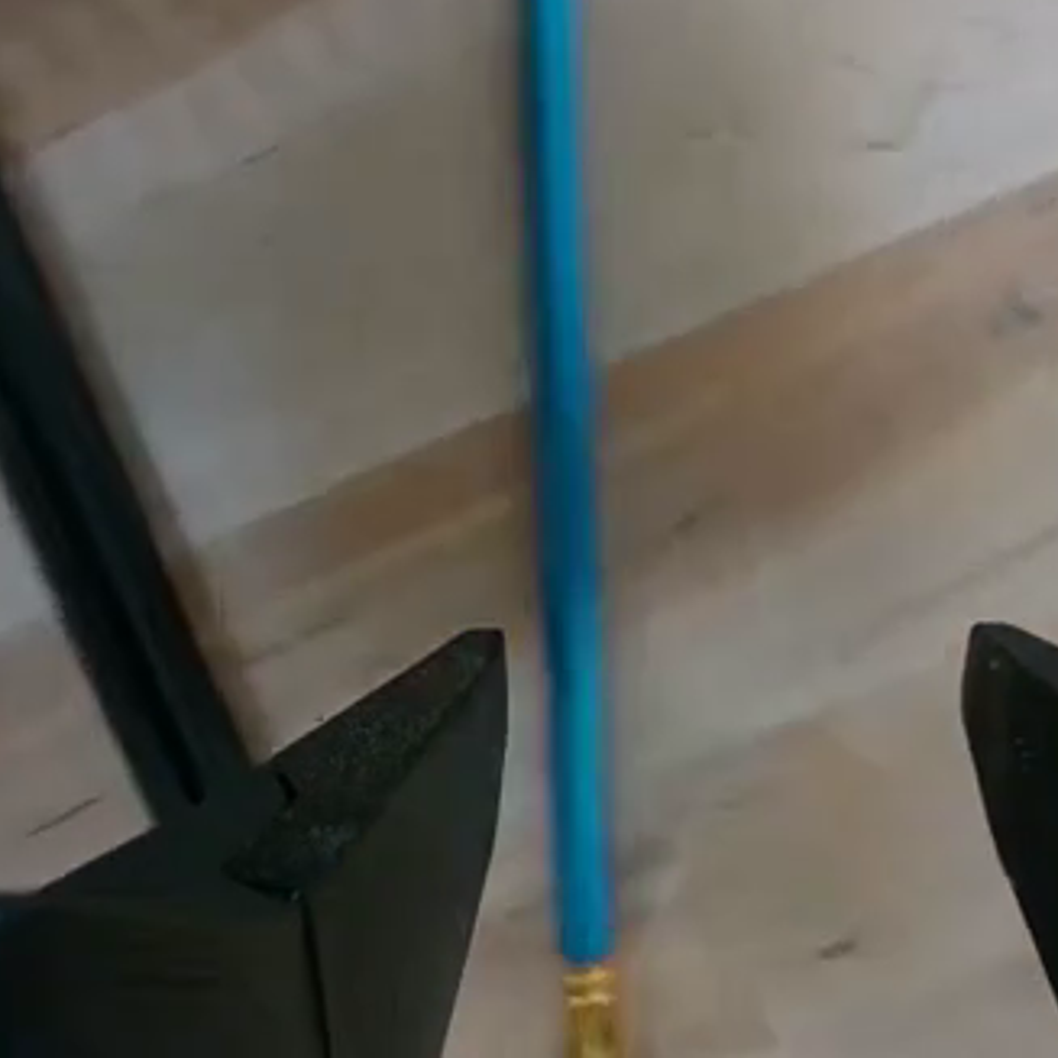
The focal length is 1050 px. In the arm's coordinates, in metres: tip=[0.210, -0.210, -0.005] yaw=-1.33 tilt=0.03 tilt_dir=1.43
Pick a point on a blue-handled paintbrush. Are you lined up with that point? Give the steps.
Blue-handled paintbrush: pixel (558, 444)
Spot straight below the gripper: (736, 627)
Error right in the image ≈ -0.019 m
Error up in the image ≈ 0.021 m
Image right, in the arm's axes = (cos(yaw), sin(yaw)) = (cos(-1.33), sin(-1.33)) = (0.238, -0.971)
Image up, in the arm's axes = (-sin(yaw), cos(yaw)) = (0.971, 0.238)
Move = error right × image right + error up × image up = -0.019 × (0.238, -0.971) + 0.021 × (0.971, 0.238) = (0.016, 0.023) m
Goal = tip + move = (0.210, -0.210) + (0.016, 0.023) = (0.226, -0.187) m
Length of the move = √(0.016² + 0.023²) = 0.028 m
Lined up (within 0.02 m)? 0.028 ≥ 0.02, so no
